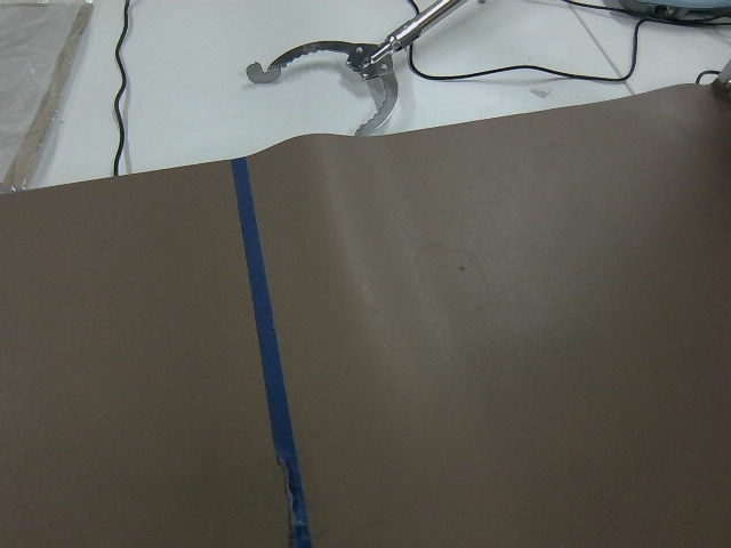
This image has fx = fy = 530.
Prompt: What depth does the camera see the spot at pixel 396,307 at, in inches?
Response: 12.1 inches

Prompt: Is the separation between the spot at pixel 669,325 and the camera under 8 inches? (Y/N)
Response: N

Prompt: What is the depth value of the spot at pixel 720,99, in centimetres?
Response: 40.3 centimetres

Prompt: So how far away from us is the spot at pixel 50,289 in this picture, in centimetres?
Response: 30.7 centimetres

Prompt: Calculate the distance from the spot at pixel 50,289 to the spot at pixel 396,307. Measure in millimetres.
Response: 200 millimetres

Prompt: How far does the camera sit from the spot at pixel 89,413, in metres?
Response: 0.272 metres

